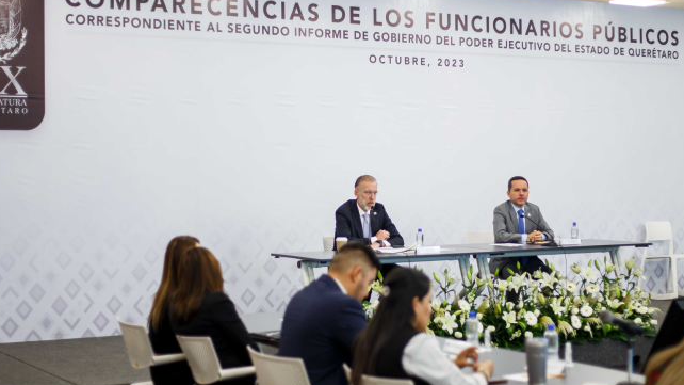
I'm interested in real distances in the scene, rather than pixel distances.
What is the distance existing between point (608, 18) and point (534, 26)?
97cm

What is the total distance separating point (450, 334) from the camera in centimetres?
468

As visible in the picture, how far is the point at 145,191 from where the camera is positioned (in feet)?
23.8

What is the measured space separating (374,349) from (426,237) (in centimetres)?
548

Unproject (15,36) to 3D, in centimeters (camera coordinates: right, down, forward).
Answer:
(-253, -121, 687)

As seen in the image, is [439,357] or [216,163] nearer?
[439,357]

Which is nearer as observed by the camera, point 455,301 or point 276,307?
point 455,301

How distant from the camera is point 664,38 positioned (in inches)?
373

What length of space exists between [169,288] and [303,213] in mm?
3745

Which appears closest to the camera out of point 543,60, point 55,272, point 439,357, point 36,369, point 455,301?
point 439,357

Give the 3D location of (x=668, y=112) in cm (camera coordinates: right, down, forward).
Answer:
(355, -87, 949)

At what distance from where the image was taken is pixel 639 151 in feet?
30.6

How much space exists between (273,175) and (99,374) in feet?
8.55

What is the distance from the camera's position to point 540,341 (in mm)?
2965

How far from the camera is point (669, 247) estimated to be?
947cm

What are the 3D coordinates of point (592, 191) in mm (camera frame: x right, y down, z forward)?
(2591, -11, 9045)

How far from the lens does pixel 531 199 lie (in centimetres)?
873

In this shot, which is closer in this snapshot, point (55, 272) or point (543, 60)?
point (55, 272)

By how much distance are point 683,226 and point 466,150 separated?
2889 mm

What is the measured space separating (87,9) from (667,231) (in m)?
6.27

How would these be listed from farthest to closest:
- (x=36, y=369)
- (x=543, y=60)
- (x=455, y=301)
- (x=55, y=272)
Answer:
(x=543, y=60) > (x=55, y=272) > (x=36, y=369) > (x=455, y=301)

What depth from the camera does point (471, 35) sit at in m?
8.50

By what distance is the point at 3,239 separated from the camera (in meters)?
6.85
